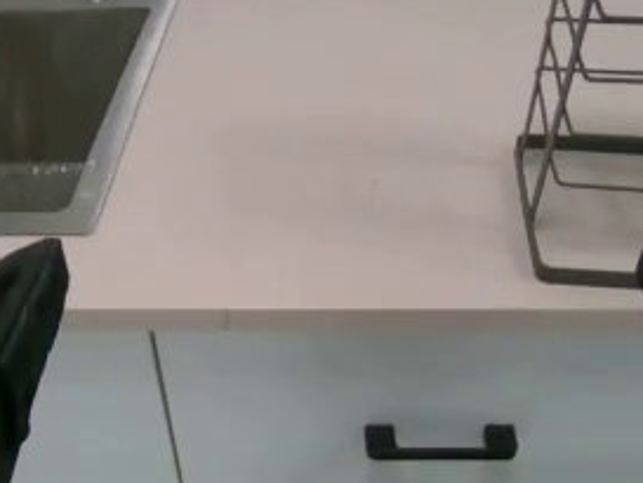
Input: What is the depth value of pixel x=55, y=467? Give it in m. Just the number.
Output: 0.53
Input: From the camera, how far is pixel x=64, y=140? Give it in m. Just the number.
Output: 0.81
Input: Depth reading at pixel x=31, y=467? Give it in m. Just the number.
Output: 0.53
